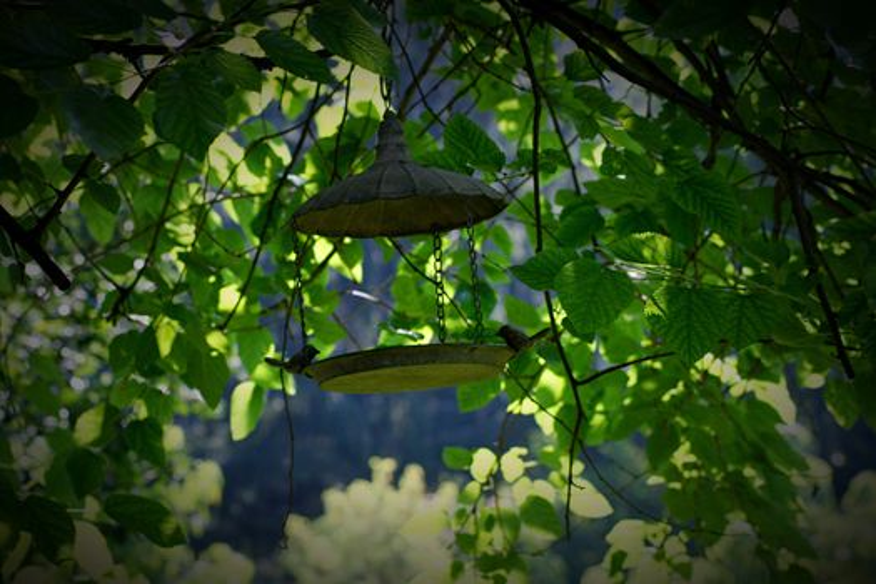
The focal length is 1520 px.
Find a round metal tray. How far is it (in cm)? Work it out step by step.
Location: (409, 367)
Opposite edges: (307, 376), (513, 356)
Apparent size = sqrt((513 - 307)**2 + (376 - 356)**2) = 207 px
True size ~ 22.0 cm
Depth = focal length * true size / apparent size = 1520 * 22.0 / 207 = 161.5 cm
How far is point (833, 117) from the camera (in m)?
2.291
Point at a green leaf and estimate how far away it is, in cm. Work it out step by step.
Location: (189, 109)
Opposite edges: (181, 62), (197, 159)
Apparent size = sqrt((197 - 181)**2 + (159 - 62)**2) = 98 px
True size ~ 9.5 cm
Depth = focal length * true size / apparent size = 1520 * 9.5 / 98 = 147.3 cm
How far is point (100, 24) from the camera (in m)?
1.381
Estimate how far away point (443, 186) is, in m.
1.662
